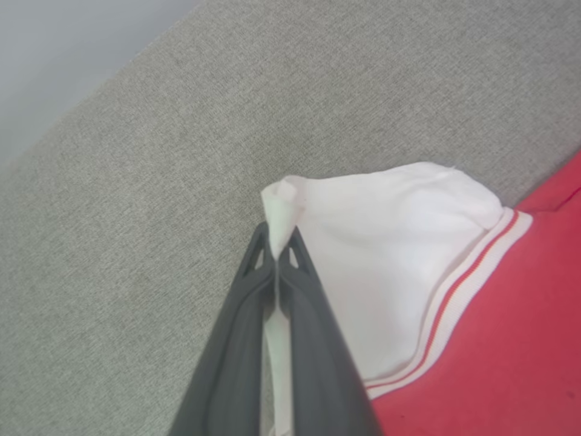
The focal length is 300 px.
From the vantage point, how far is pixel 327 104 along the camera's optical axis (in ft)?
0.583

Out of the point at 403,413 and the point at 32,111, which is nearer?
the point at 403,413

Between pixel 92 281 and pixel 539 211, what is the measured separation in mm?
262

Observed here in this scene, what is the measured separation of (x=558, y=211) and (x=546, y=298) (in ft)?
0.154

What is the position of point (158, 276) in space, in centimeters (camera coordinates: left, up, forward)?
(7.9, -3.5, 17.7)

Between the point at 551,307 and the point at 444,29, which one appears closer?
the point at 551,307

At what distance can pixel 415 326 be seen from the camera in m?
0.153

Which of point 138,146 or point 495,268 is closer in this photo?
point 495,268

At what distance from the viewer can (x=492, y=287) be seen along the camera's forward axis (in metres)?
0.153

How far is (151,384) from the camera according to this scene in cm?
16.9

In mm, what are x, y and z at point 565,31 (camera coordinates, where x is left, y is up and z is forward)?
(-167, 113, 165)

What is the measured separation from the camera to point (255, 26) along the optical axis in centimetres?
19.6

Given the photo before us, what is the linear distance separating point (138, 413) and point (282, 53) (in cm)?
23.6

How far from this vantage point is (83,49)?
12.37 inches

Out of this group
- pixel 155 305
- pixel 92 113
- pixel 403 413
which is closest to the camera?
pixel 403 413

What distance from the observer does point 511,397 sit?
0.148 meters

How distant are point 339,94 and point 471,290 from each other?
132 millimetres

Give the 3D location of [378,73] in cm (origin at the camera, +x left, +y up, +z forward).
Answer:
(-5.4, 8.8, 17.6)

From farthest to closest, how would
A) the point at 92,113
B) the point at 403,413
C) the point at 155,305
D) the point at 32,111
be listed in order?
the point at 32,111, the point at 92,113, the point at 155,305, the point at 403,413

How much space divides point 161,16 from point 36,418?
0.401m

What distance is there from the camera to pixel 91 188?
194 millimetres

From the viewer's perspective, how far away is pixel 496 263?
0.152m
